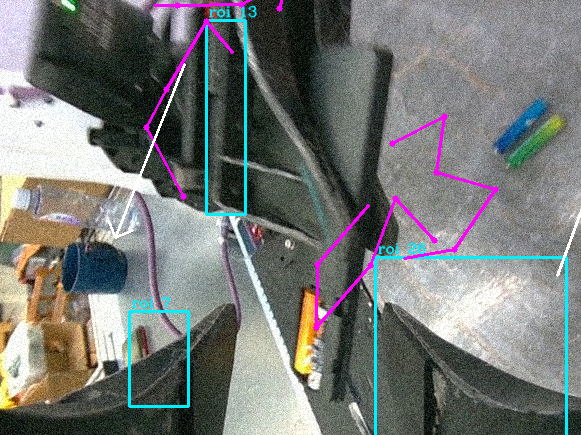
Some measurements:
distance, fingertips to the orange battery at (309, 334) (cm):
4.5
